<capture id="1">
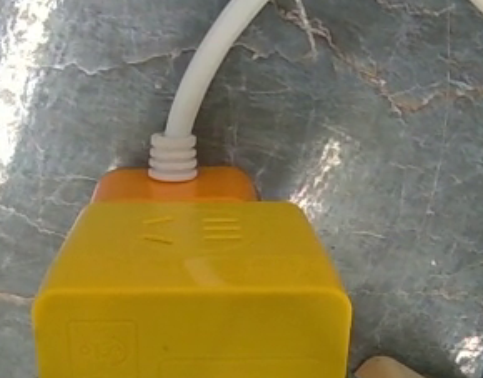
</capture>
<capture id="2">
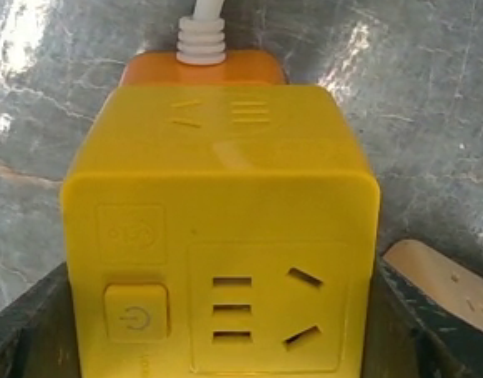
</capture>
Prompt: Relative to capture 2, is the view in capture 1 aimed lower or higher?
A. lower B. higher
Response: B.

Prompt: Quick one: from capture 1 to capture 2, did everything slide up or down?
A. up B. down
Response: A.

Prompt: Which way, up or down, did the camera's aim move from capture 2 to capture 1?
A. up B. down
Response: A.

